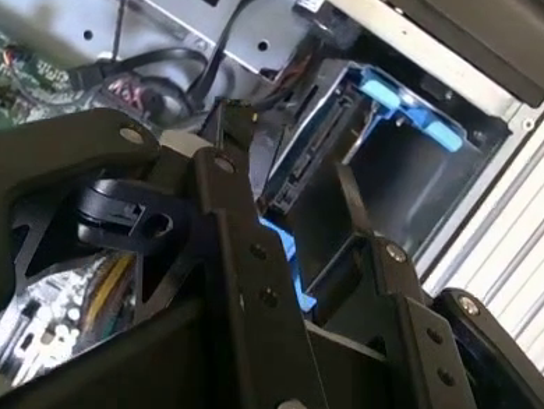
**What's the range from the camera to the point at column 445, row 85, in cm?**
21.0 centimetres.

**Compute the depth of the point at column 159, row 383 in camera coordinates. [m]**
0.069 metres.

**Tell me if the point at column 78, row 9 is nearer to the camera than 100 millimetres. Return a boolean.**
False

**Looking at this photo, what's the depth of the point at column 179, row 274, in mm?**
99 millimetres.

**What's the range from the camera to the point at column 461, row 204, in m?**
0.223 metres.

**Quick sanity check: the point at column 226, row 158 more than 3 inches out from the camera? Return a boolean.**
True

